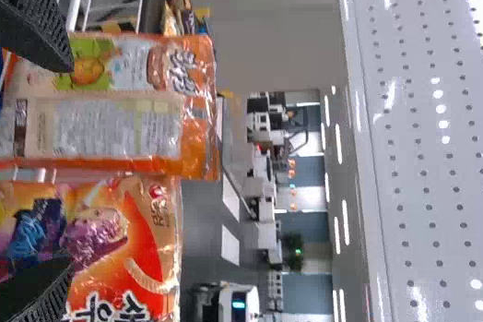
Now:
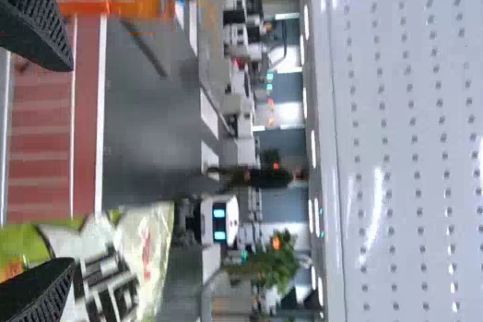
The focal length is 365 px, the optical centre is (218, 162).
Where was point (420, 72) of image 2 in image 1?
[480, 246]
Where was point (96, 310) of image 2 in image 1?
out of view
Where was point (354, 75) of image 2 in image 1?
[406, 244]
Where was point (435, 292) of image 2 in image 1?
out of view
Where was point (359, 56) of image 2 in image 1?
[410, 224]
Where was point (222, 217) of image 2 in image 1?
[242, 308]
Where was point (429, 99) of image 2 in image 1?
out of view
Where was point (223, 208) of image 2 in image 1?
[243, 299]
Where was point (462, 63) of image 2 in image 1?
out of view
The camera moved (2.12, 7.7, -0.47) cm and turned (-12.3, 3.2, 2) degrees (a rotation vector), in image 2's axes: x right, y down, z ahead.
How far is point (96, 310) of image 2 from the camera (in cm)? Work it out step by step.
In image 1: out of view, so can't triangulate
Depth by eye ≈ 30.2 cm
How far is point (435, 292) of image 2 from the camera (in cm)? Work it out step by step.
In image 1: out of view, so can't triangulate
Depth by eye ≈ 29.8 cm
